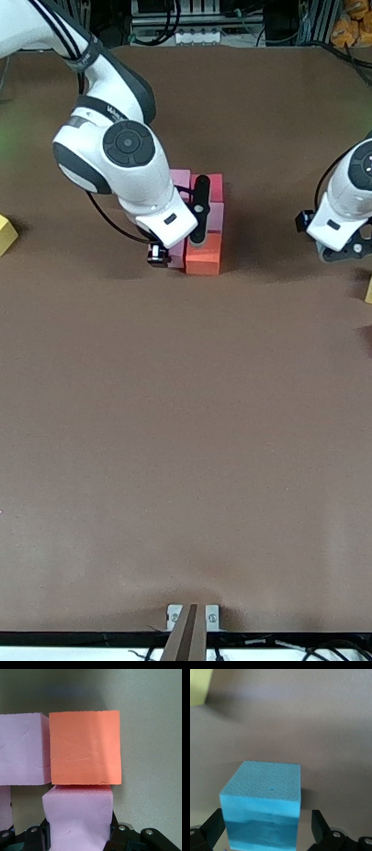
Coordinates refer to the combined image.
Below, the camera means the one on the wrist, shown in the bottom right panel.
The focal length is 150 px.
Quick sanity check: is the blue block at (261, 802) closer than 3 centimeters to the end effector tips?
No
